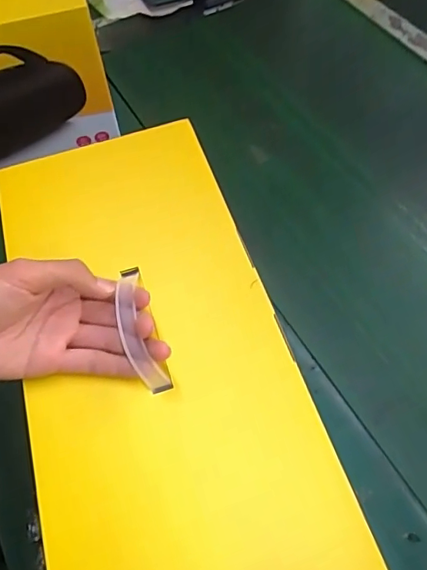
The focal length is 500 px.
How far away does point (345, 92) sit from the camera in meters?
1.058

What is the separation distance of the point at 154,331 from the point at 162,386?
4.3 centimetres

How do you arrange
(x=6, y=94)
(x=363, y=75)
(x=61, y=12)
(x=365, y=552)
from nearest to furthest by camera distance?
(x=365, y=552) < (x=61, y=12) < (x=6, y=94) < (x=363, y=75)

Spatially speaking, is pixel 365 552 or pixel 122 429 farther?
pixel 122 429

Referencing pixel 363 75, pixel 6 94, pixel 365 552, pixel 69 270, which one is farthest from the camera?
pixel 363 75

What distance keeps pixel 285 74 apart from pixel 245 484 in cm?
97.1

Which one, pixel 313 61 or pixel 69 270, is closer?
pixel 69 270

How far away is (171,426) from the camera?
356mm

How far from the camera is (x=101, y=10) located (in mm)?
1006

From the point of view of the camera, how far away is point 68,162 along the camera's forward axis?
1.575ft

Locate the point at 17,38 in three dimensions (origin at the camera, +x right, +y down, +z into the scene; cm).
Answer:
(-24.9, -31.2, 61.7)

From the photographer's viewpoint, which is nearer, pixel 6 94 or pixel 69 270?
pixel 69 270

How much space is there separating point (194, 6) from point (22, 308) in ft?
3.012

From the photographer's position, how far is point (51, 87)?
0.688 m

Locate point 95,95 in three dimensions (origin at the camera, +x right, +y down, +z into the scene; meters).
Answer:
(-0.172, -0.277, 0.716)

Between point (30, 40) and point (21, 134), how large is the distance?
0.156 m

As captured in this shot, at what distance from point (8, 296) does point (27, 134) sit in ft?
1.655

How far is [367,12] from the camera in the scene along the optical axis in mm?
1000

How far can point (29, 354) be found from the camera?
34.7cm

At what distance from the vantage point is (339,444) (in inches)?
22.76

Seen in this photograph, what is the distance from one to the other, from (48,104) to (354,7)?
26.32 inches

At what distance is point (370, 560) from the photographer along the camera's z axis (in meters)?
0.299

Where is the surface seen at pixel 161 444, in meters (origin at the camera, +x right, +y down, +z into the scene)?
(-0.037, 0.113, 0.354)
